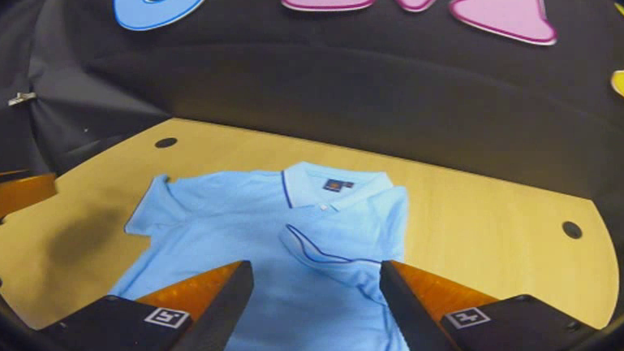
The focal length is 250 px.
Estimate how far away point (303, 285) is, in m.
0.247
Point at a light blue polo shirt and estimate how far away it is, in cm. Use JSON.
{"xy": [309, 219], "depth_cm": 33.2}
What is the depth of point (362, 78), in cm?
34.8
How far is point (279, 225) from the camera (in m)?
0.320
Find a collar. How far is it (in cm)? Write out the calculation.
Position in the image: (374, 183)
Endpoints: (283, 184), (386, 189)
Size in the image = sqrt((386 - 283)^2 + (189 - 184)^2) = 103 px
Physical size ≈ 16.7 cm
Depth = focal length * physical size / size in the image = 250 * 16.7 / 103 = 40.5 cm
